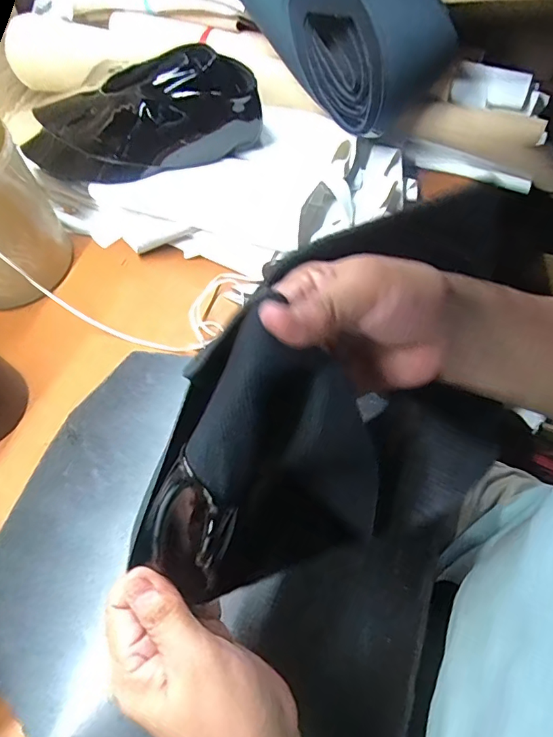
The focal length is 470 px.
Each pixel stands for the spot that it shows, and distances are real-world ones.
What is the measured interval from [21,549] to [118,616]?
0.179 m

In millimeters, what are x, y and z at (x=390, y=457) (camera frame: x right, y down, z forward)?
(61, 47, 250)

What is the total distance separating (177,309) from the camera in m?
0.500

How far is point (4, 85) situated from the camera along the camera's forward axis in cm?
64.7

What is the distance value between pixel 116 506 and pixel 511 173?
0.537 metres

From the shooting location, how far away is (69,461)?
40.3 cm

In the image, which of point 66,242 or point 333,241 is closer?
point 333,241

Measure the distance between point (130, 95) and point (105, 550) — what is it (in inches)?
16.40

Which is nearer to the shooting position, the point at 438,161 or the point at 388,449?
the point at 388,449

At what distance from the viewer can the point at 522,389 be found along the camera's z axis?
286 millimetres

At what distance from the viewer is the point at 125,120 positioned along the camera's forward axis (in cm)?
46.5

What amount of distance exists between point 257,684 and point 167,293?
15.06 inches

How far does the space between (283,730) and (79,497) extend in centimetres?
23.9

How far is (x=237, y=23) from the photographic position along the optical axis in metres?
0.530

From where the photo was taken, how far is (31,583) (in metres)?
0.358

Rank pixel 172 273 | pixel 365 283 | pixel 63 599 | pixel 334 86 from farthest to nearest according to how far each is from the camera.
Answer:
1. pixel 172 273
2. pixel 334 86
3. pixel 63 599
4. pixel 365 283

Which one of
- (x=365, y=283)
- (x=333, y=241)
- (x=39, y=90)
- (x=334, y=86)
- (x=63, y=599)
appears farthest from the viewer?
(x=39, y=90)

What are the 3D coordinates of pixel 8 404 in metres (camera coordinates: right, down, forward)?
(-0.251, 0.034, 0.441)

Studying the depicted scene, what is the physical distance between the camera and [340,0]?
45.9 cm

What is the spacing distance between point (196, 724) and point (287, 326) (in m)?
0.184

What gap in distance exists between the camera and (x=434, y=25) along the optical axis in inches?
18.32

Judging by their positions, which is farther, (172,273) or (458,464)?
(172,273)

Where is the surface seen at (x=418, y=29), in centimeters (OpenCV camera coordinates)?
(13.8, -32.9, 45.8)
